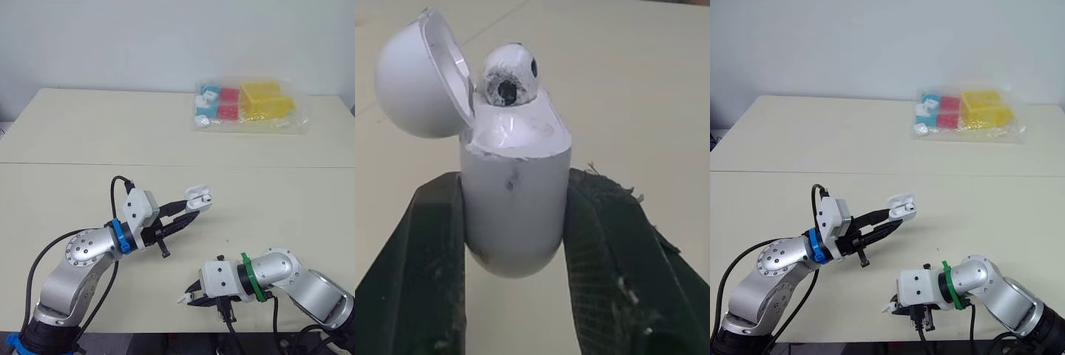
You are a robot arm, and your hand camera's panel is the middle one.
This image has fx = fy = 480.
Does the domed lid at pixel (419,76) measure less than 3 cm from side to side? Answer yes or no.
Yes
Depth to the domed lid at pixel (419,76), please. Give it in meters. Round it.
About 0.08 m from the camera.
